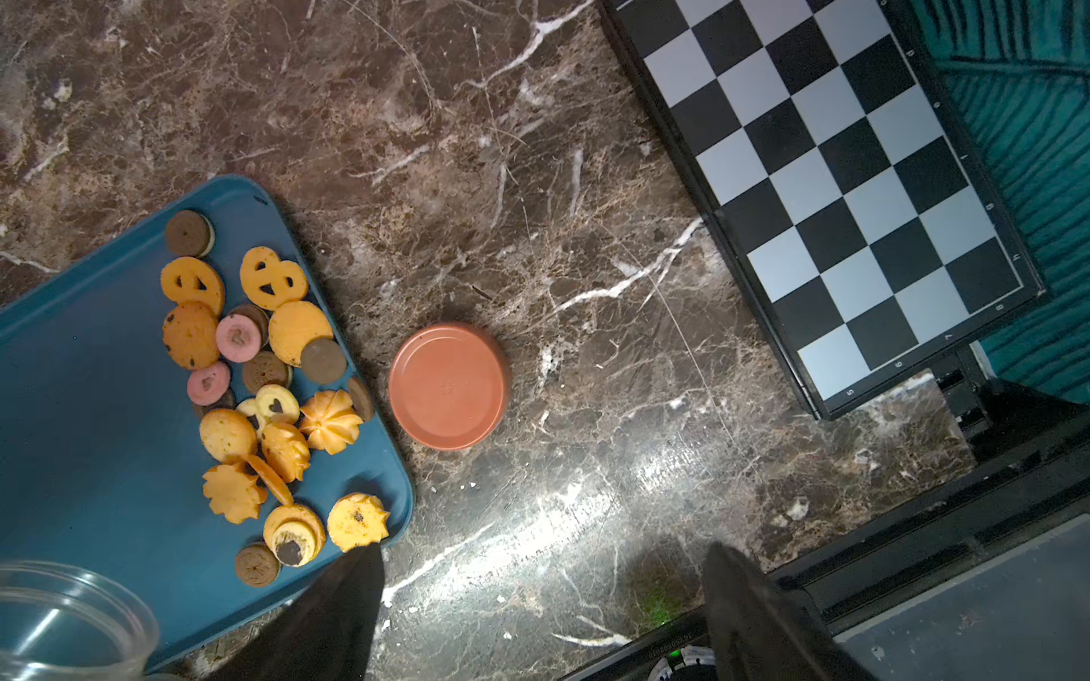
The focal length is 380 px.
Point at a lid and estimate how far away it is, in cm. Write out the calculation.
Position in the image: (448, 374)
Edge pixels: (389, 386), (509, 386)
Size in the image = 509 − 389 = 120 px
True size ≈ 8.1 cm
Depth = focal length × true size ÷ size in the image = 380 × 8.1 ÷ 120 = 25.6 cm
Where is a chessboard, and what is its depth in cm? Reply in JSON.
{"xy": [796, 103], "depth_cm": 22.8}
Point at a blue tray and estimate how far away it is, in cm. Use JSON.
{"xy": [104, 457], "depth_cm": 28.6}
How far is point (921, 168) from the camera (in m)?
0.226
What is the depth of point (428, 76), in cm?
26.8
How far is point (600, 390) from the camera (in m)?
0.270
